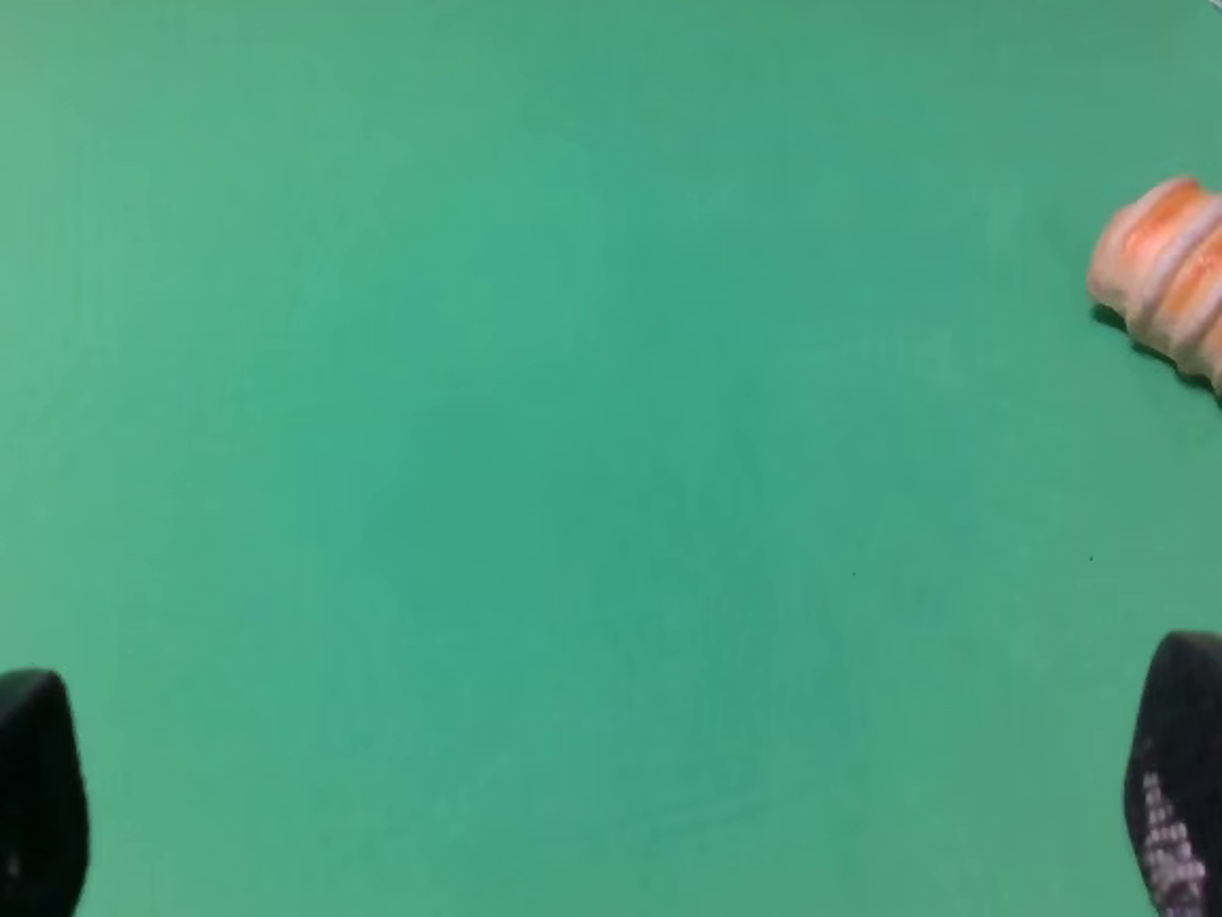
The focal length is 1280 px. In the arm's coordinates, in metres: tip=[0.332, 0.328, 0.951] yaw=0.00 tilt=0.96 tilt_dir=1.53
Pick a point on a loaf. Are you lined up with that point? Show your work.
Loaf: at (1163, 277)
Going straight down, the gripper lands: below the picture
Gap right in the picture ≈ 0.197 m
Gap up in the picture ≈ 0.211 m
Picture right, in the arm's axes = (cos(yaw), sin(yaw)) = (cos(0.00), sin(0.00)) = (1.000, 0.000)
Picture up, in the arm's axes = (-sin(yaw), cos(yaw)) = (0.000, 1.000)
Move = gap right × picture right + gap up × picture up = 0.197 × (1.000, 0.000) + 0.211 × (0.000, 1.000) = (0.197, 0.211) m
Goal = tip + move = (0.332, 0.328) + (0.197, 0.211) = (0.529, 0.539) m
Length of the move = √(0.197² + 0.211²) = 0.289 m
Lined up (within 0.02 m)? 0.289 ≥ 0.02, so no
